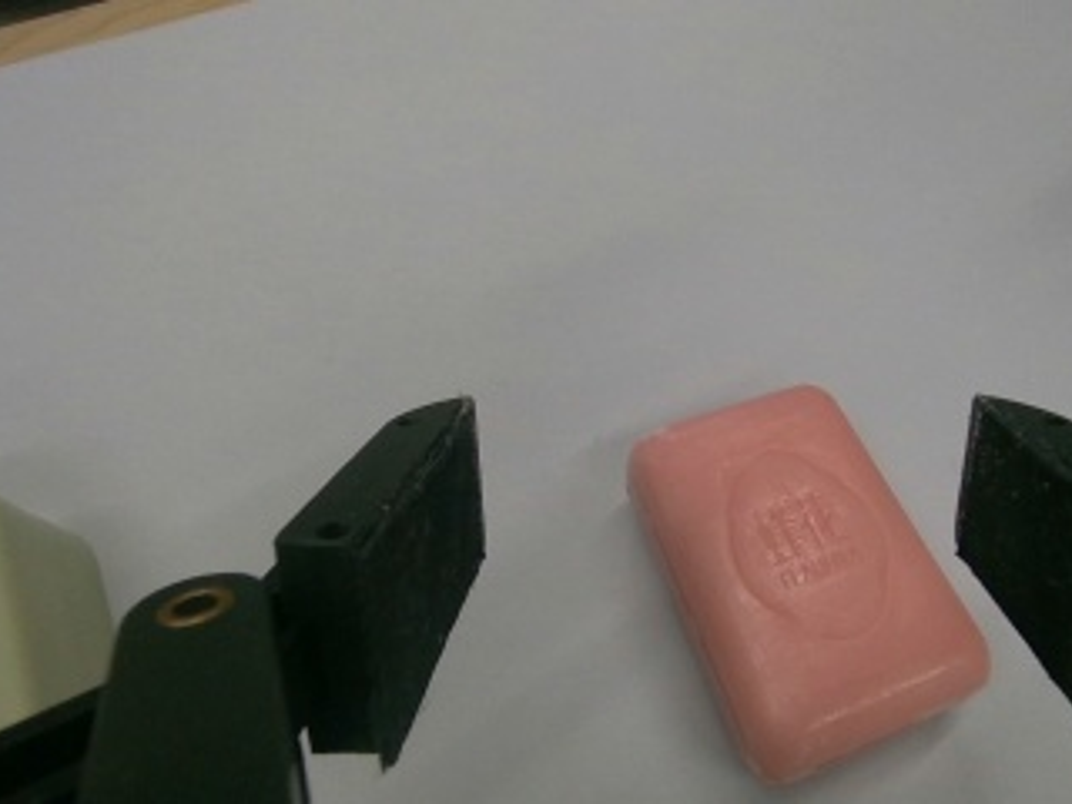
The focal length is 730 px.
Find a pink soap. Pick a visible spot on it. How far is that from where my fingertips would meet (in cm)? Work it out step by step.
Where the fingertips would meet: pixel (708, 450), depth ≈ 11.4 cm
Pink soap: pixel (842, 644), depth ≈ 14.2 cm
Ahead = object depth - fingertip depth = 14.2 - 11.4 = 2.8 cm
Right of the fingertips ≈ 2.9 cm
Down from the fingertips ≈ 4.0 cm
Total distance = sqrt(ahead^2 + right^2 + down^2) = sqrt(2.8^2 + 2.9^2 + 4.0^2) = 5.7 cm
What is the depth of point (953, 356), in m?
0.217
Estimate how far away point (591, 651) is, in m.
0.166
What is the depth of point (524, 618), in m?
0.169
